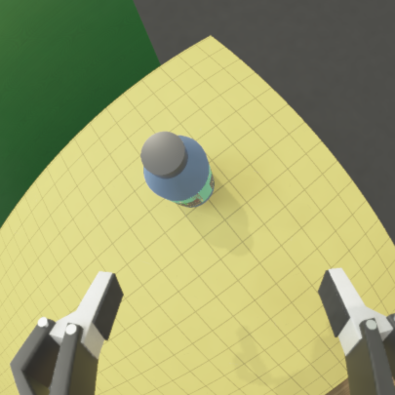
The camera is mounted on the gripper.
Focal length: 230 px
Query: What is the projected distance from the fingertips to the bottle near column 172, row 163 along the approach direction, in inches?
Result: 2.7
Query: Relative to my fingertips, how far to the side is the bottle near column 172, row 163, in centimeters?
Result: left: 3.0
